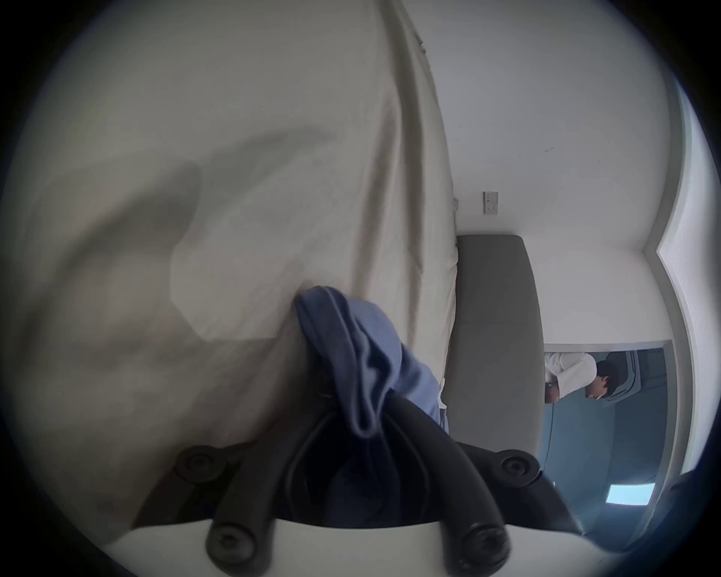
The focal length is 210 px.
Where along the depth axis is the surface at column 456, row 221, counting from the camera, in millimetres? About 1417 mm from the camera.
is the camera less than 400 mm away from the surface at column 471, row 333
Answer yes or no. no
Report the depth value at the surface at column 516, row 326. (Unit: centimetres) About 87.4 cm from the camera.
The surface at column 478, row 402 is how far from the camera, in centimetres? Estimated at 74.8 cm.
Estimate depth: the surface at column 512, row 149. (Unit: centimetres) Close to 85.2 cm.
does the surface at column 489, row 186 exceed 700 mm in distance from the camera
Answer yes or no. yes
